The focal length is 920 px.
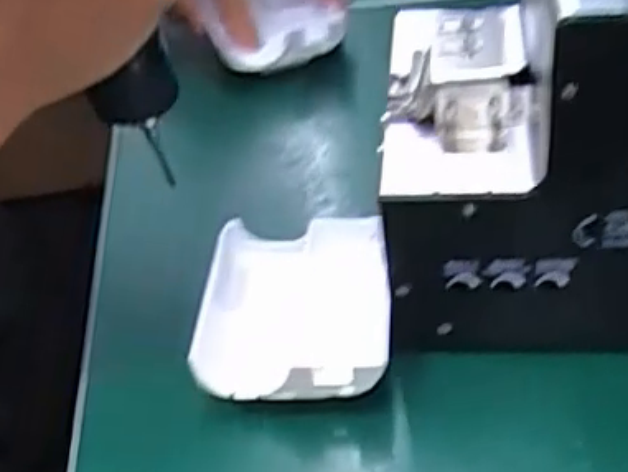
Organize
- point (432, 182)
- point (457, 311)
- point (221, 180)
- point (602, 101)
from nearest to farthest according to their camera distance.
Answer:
point (602, 101), point (432, 182), point (457, 311), point (221, 180)

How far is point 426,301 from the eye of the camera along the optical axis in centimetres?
34.0

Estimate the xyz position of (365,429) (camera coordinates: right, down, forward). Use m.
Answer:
(0.019, 0.072, 0.341)

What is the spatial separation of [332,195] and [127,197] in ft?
0.470

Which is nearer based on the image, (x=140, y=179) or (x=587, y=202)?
(x=587, y=202)

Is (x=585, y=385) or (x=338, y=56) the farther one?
(x=338, y=56)

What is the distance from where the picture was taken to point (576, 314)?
0.335 metres

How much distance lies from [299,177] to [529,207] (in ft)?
0.537

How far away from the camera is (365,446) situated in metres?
0.340

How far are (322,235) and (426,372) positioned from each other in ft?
0.237

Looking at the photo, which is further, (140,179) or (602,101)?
(140,179)

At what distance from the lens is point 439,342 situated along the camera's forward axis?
354mm

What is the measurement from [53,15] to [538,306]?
19.1 cm

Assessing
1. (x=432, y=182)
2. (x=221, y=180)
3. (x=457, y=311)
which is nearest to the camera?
(x=432, y=182)

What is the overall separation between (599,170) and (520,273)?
5.2 cm

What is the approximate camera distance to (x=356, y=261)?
1.289ft

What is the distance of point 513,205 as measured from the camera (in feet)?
0.996

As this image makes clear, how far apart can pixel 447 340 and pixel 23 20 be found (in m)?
0.185

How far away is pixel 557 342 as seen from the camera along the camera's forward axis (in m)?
0.346

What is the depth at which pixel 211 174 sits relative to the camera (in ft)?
1.617

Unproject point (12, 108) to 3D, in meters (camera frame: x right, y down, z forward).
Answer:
(-0.096, -0.041, 0.309)

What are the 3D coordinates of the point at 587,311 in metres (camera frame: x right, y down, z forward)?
(0.101, 0.028, 0.333)

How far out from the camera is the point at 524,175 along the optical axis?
0.984ft
